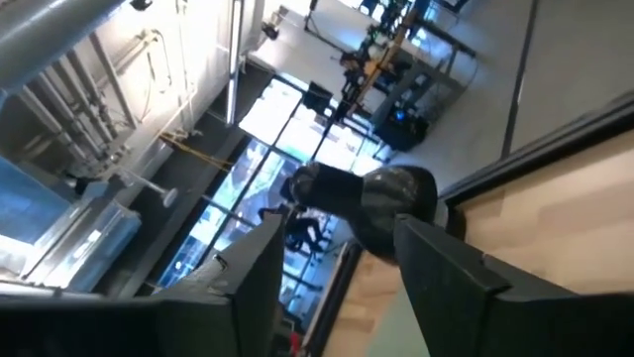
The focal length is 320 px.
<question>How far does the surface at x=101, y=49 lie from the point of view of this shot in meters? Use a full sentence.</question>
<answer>Measured from the camera, the surface at x=101, y=49 is 2.59 metres away.</answer>
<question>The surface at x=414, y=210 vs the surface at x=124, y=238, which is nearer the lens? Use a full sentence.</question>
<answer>Between the surface at x=414, y=210 and the surface at x=124, y=238, the one more in the foreground is the surface at x=414, y=210.</answer>
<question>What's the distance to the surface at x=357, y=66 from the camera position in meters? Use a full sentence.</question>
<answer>The z-distance from the camera to the surface at x=357, y=66 is 3.43 metres.</answer>
